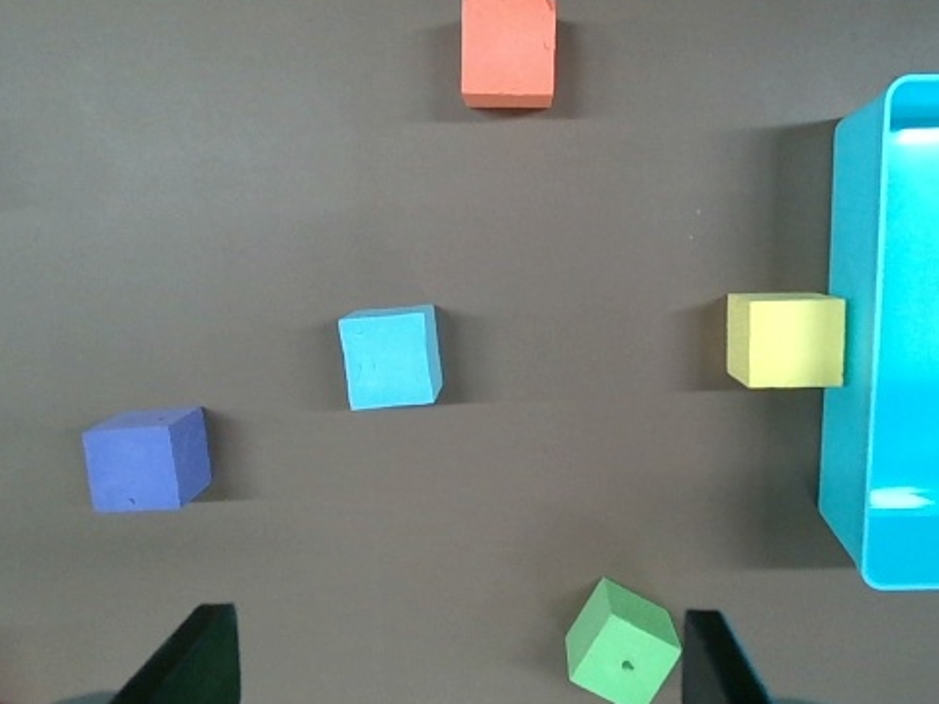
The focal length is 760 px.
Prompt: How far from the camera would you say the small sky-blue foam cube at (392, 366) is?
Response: 20.1 inches

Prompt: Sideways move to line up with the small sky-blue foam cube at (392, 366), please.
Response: left by 2.8 inches

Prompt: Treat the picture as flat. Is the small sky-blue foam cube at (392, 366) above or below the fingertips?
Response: above

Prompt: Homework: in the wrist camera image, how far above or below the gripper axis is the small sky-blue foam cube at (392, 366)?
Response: up by 0.4 inches

